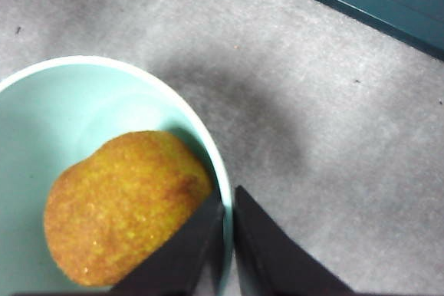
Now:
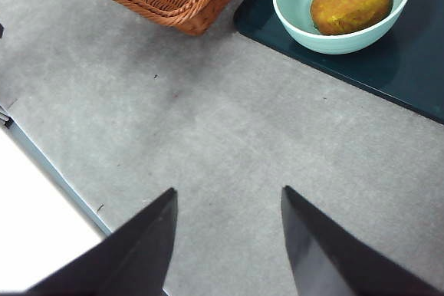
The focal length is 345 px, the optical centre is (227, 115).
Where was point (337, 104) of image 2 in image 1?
[386, 96]
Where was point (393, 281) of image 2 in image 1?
on the gripper
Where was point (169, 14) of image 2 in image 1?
out of view
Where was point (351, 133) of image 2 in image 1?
[419, 165]
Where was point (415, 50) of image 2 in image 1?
out of view
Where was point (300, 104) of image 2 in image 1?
[304, 96]
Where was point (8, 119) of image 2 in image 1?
out of view
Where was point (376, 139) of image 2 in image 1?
out of view
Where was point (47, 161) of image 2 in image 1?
out of view
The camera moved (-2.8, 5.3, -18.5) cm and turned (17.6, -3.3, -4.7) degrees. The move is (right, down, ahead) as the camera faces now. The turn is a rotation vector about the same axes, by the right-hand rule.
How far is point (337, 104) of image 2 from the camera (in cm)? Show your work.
Same point in image 1: (386, 96)
Lens distortion: small
Corrected for the turn = (386, 96) rotated by (-17.6, 3.3, 4.7) degrees = (414, 220)
Shift in y = 220 - 104 = 116 px
Pixels from centre = 220 - 115 = 105 px
Depth = (focal length · move down - pixels from centre · move ahead) / shift = (345 · 5.3 - 105 · (-18.5)) / 116 = (1828.5 - (-1942.5)) / 116 = 3771 / 116 = 32.5 cm
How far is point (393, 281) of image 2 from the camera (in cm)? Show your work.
Same point in image 1: it moves with the camera, so can't triangulate
Depth ≈ 6.8 cm
